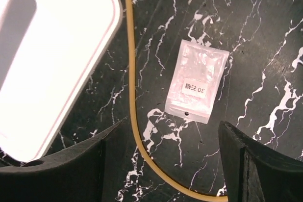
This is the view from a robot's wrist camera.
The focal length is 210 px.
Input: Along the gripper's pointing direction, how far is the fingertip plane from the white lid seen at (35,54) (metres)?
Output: The approach depth from the fingertips to the white lid seen at (35,54) is about 0.143 m.
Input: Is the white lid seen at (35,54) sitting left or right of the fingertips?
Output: Aligning the TCP with the white lid seen at (35,54) requires a shift to the left.
